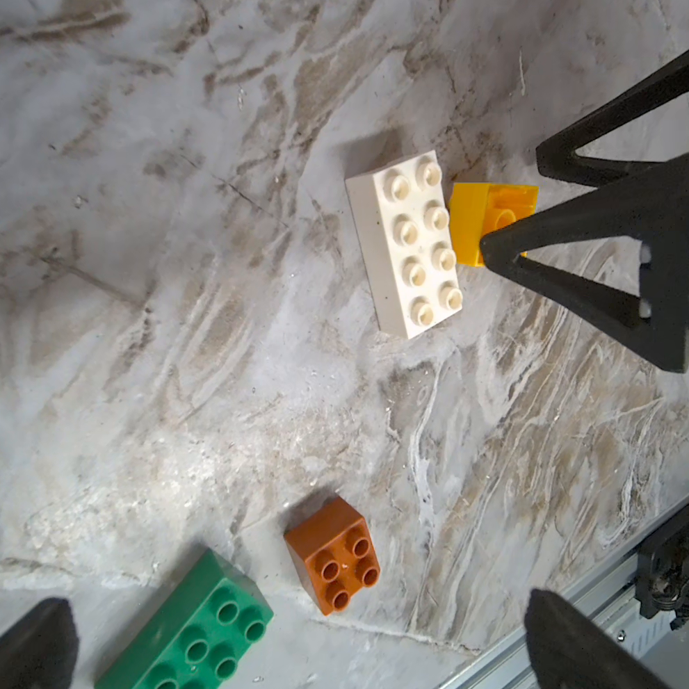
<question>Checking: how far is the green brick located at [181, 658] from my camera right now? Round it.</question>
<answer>The green brick located at [181, 658] sits about 7 inches away.</answer>
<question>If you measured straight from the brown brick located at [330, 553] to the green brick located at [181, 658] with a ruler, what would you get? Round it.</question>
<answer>I'd say 3 inches.</answer>
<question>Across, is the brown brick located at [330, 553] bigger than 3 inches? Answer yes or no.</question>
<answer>no</answer>
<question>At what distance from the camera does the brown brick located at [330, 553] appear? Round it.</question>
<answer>Approximately 8 inches.</answer>
